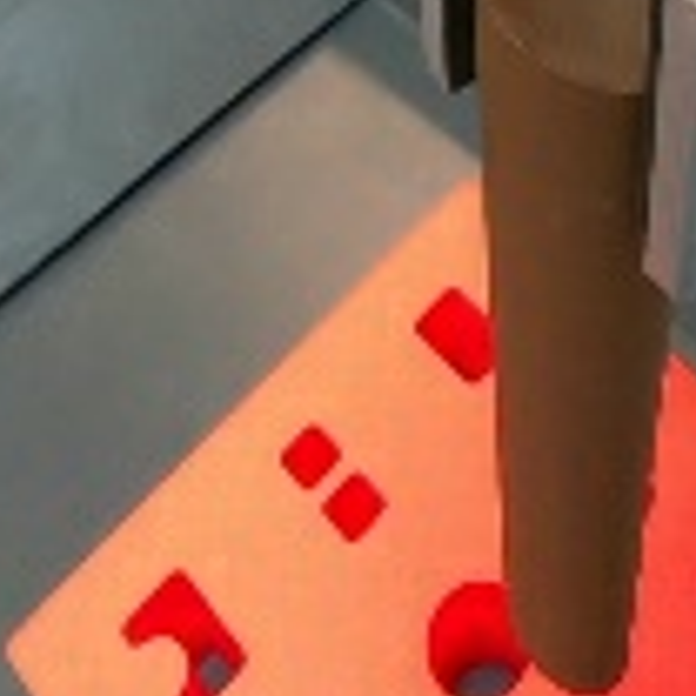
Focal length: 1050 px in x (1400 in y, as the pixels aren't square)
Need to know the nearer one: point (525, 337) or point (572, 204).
point (572, 204)
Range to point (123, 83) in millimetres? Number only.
551
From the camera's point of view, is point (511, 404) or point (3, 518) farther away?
point (3, 518)
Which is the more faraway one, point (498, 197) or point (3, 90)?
point (3, 90)
